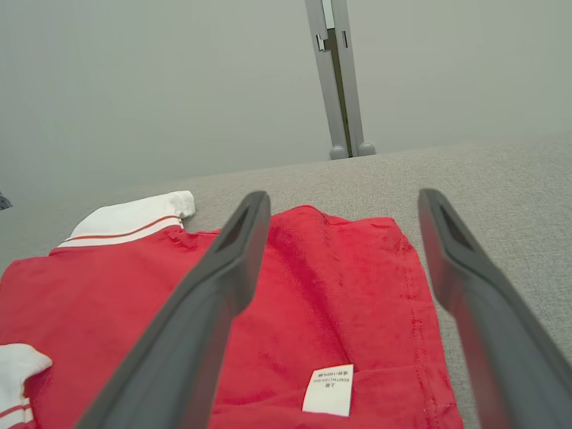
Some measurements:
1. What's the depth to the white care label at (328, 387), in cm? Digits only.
22.1
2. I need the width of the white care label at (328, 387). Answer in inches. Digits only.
1.0
